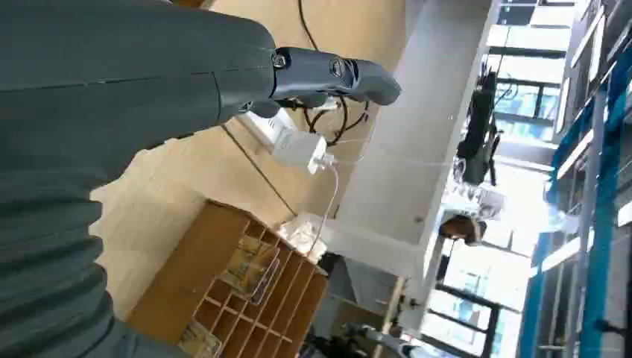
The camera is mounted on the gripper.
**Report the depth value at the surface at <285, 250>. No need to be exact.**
40 centimetres

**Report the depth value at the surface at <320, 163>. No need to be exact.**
45 centimetres

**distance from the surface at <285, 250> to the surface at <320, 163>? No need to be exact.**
13 centimetres

